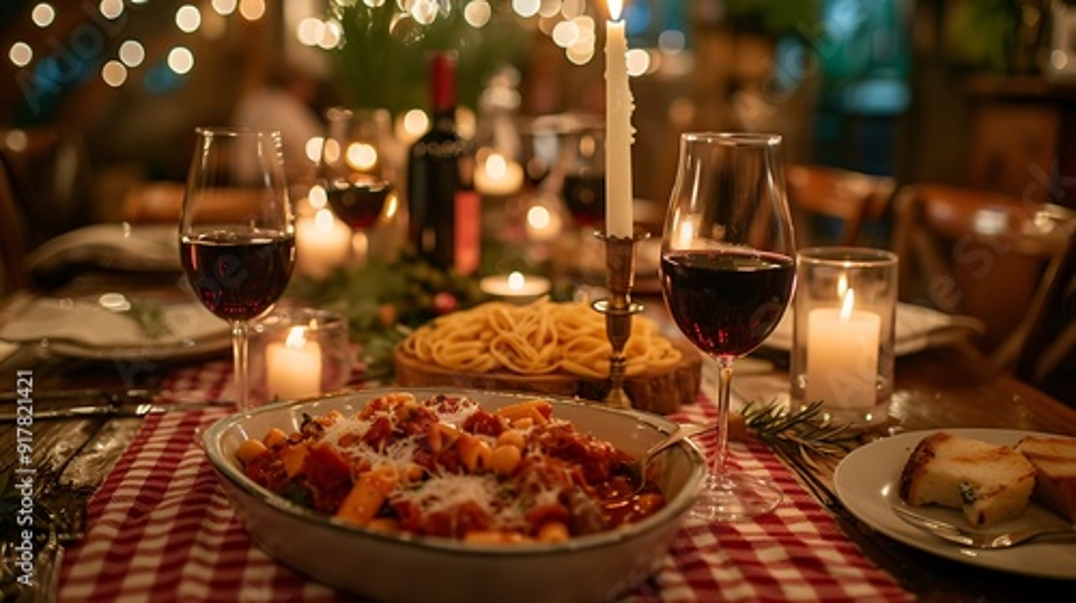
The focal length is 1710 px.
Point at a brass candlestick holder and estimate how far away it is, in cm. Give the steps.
Pixel: (618, 309)
Endpoints: (616, 408), (620, 237)
Size in pixels = √((620 - 616)² + (408 - 237)²) = 171 px
Real size ≈ 11.1 cm
Distance from the camera = focal length · real size / size in pixels = 1710 · 11.1 / 171 = 111.0 cm
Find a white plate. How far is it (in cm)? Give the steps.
Pixel: (907, 330)
Endpoints: (762, 343), (982, 326)
Size in pixels = √((982 - 762)² + (343 - 326)²) = 221 px
Real size ≈ 17.7 cm
Distance from the camera = focal length · real size / size in pixels = 1710 · 17.7 / 221 = 137.0 cm
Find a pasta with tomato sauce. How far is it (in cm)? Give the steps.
Pixel: (452, 470)
Endpoints: (237, 453), (659, 492)
Size in pixels = √((659 - 237)² + (492 - 453)²) = 424 px
Real size ≈ 23.0 cm
Distance from the camera = focal length · real size / size in pixels = 1710 · 23.0 / 424 = 92.8 cm
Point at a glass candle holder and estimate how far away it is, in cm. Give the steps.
Pixel: (844, 332)
Endpoints: (844, 248), (846, 421)
Size in pixels = √((846 - 844)² + (421 - 248)²) = 173 px
Real size ≈ 12.0 cm
Distance from the camera = focal length · real size / size in pixels = 1710 · 12.0 / 173 = 118.6 cm
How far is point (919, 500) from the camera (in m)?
0.990
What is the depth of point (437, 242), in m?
1.490
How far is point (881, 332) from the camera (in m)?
1.199
